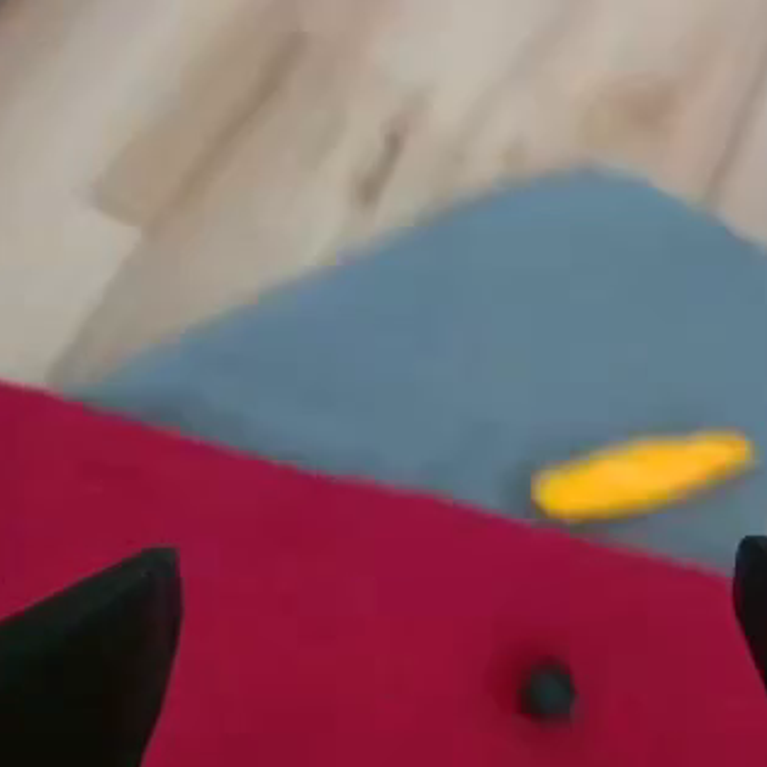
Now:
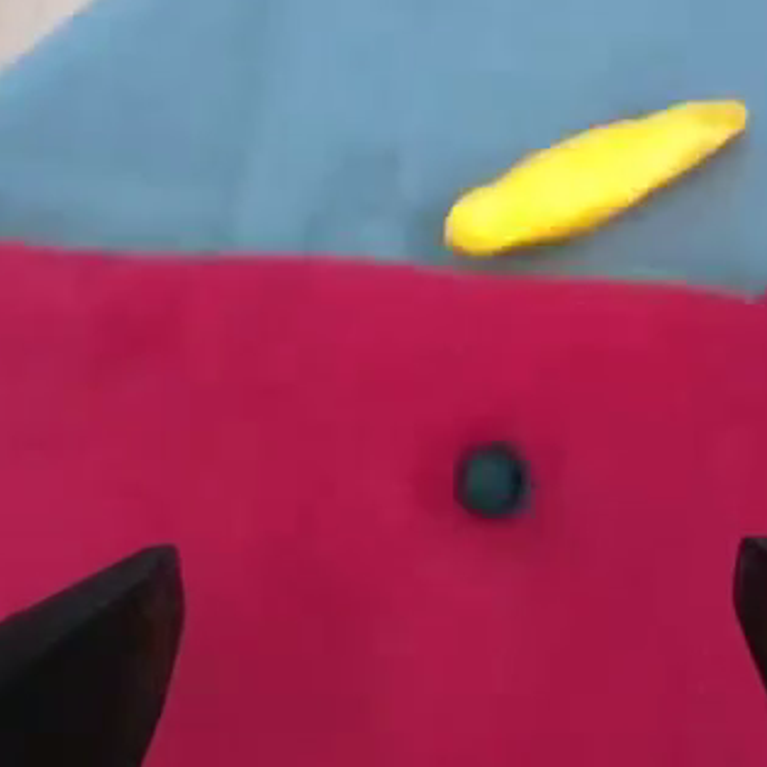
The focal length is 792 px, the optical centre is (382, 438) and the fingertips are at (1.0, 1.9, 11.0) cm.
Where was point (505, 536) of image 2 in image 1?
[552, 737]
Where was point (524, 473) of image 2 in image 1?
[574, 691]
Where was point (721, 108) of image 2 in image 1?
[733, 442]
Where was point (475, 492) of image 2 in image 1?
[537, 698]
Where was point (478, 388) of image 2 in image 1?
[544, 617]
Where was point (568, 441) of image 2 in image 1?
[611, 673]
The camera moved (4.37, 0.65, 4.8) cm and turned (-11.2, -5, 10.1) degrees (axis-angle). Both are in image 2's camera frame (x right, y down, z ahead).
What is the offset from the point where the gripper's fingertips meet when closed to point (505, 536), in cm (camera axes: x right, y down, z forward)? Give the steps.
In image 1: (552, 737)
Lens distortion: small
Corrected for the turn = (552, 737) rotated by (11.2, 5, -10.1) degrees = (651, 537)
Shift in x = 651 - 505 = 146 px
Pixels from centre = 651 - 382 = 269 px
Depth = (focal length · move right - pixels from centre · move ahead) / shift = (792 · 4.37 - 269 · 4.8) / 146 = (3461.04 - 1291.2) / 146 = 2169.84 / 146 = 14.9 cm
Right of the camera = (x - centre x) · depth / focal length = (505 - 382) · 14.9 / 792 = 2.3 cm
Down from the camera = (y - centre y) · depth / focal length = (536 - 438) · 14.9 / 792 = 1.8 cm
From the fingertips = (right, down, depth) - fingertips = (2.3, 1.8, 14.9) - (1.0, 1.9, 11.0) = (1.3, -0.1, 3.9) cm
Between the fingers? no
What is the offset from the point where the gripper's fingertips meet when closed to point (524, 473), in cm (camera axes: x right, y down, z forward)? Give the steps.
In image 1: (574, 691)
Lens distortion: small
Corrected for the turn = (574, 691) rotated by (11.2, 5, -10.1) degrees = (668, 491)
Shift in x = 668 - 524 = 144 px
Pixels from centre = 668 - 382 = 286 px
Depth = (focal length · move right - pixels from centre · move ahead) / shift = (792 · 4.37 - 286 · 4.8) / 144 = (3461.04 - 1372.8) / 144 = 2088.24 / 144 = 14.5 cm
Right of the camera = (x - centre x) · depth / focal length = (524 - 382) · 14.5 / 792 = 2.6 cm
Down from the camera = (y - centre y) · depth / focal length = (473 - 438) · 14.5 / 792 = 0.6 cm
From the fingertips = (right, down, depth) - fingertips = (2.6, 0.6, 14.5) - (1.0, 1.9, 11.0) = (1.6, -1.3, 3.5) cm
Between the fingers? no
